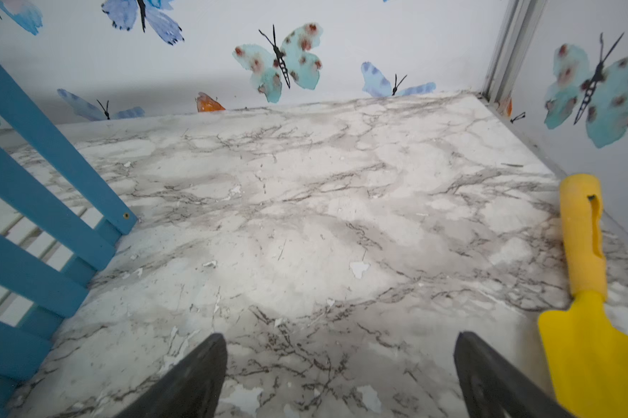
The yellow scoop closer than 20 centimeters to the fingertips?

yes

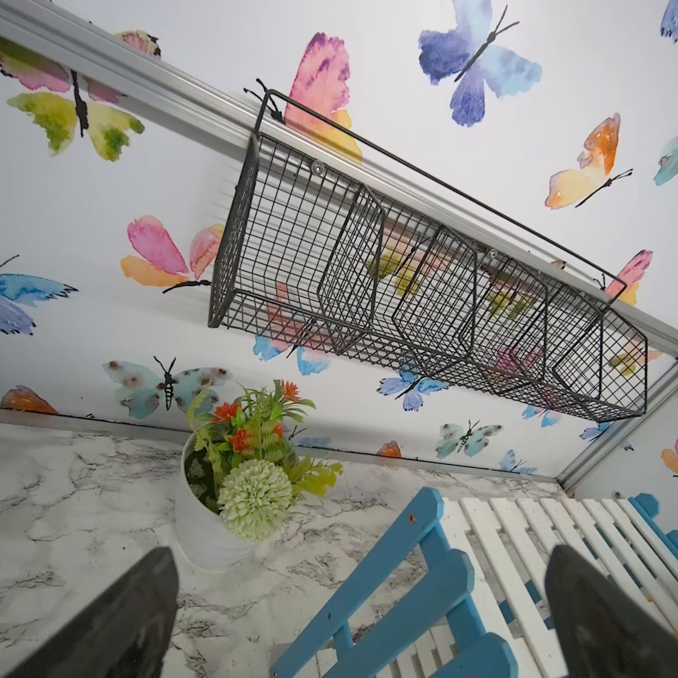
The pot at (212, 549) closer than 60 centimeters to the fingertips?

yes

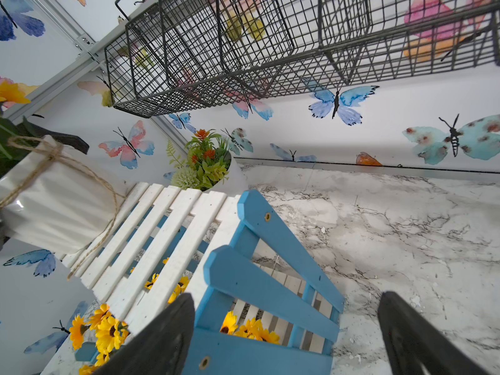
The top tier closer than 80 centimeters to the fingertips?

yes

